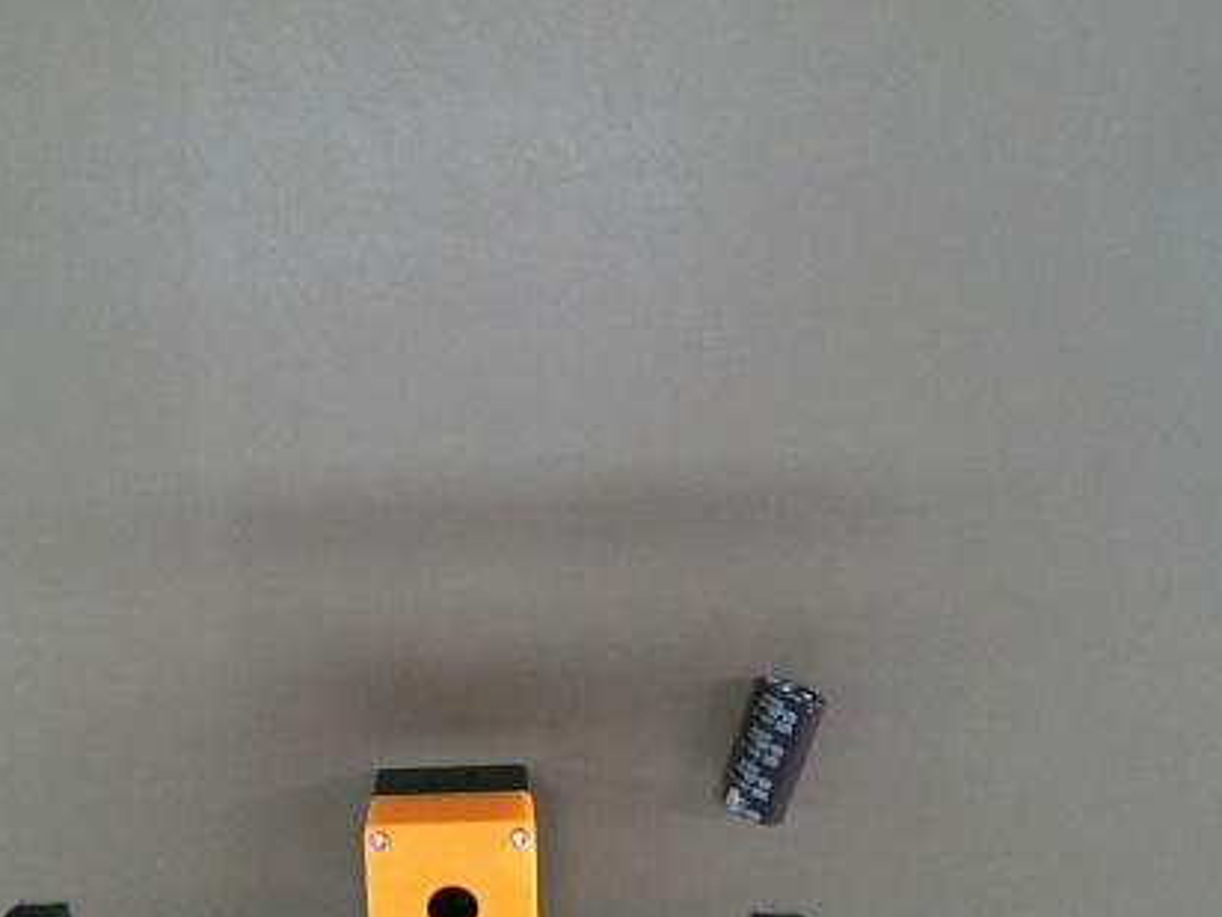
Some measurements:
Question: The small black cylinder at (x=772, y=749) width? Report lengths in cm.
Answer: Maybe 3.3 cm.

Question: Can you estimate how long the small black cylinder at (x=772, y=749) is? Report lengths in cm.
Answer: Estimated 6.6 cm.

